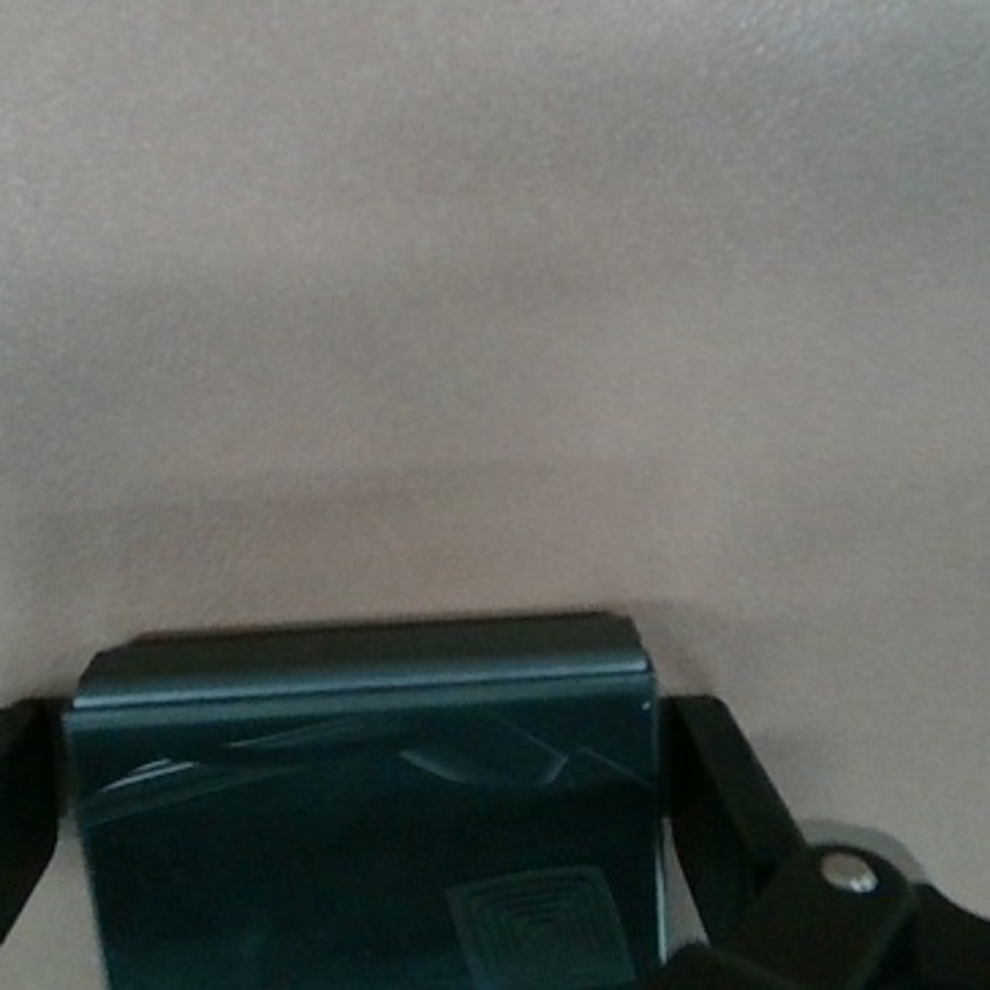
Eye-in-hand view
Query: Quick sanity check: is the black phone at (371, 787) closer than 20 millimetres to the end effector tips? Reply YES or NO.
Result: NO
